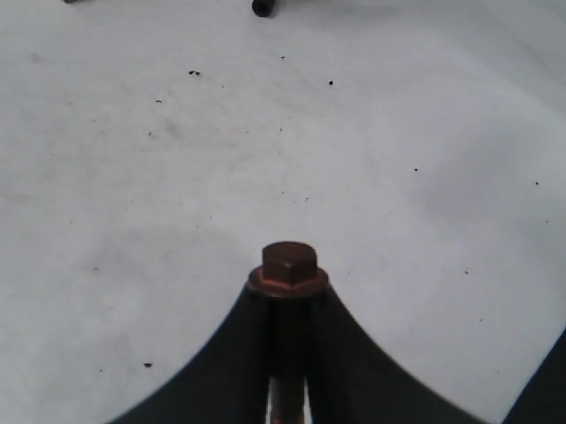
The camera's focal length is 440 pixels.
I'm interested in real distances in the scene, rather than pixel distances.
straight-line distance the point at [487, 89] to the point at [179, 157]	25 cm
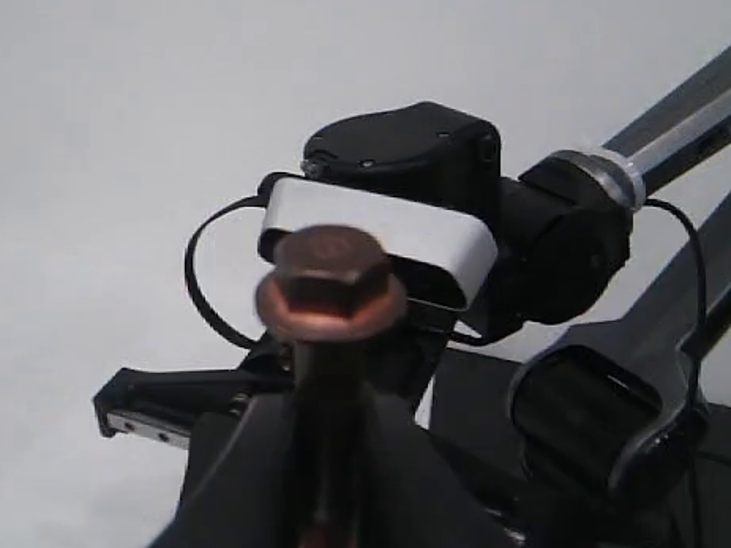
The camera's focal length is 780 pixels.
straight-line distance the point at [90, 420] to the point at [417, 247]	44 cm
